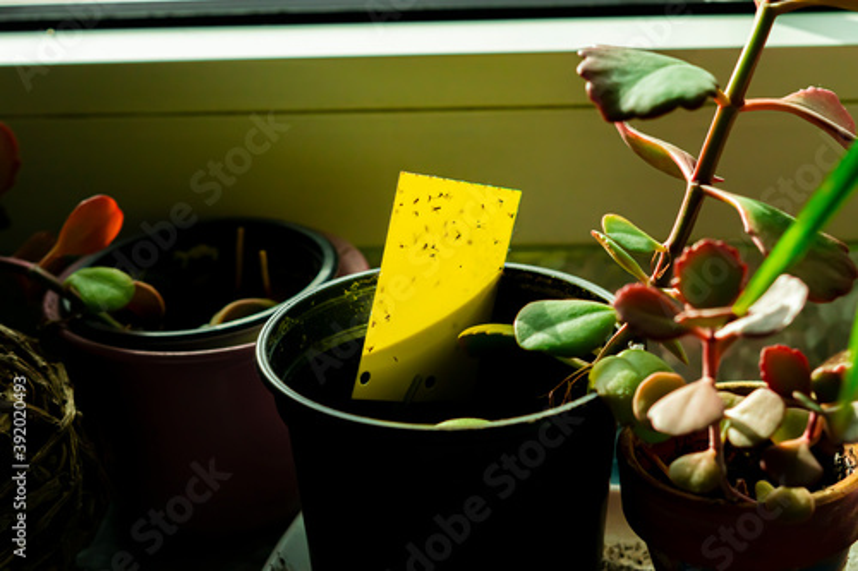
Q1. width check, the yellow sticky trap vs 30 millimetres: is it wider
Yes or no?
A1. yes

Q2. Let me know the length of the pot rim seen at (400, 424).
A2. 123 millimetres

Q3. Looking at this photo, what's the depth of the yellow sticky trap?
A3. 504 millimetres

Q4. I want to know how far the green leaf seen at (642, 83) is from the camera.
A4. 429 millimetres

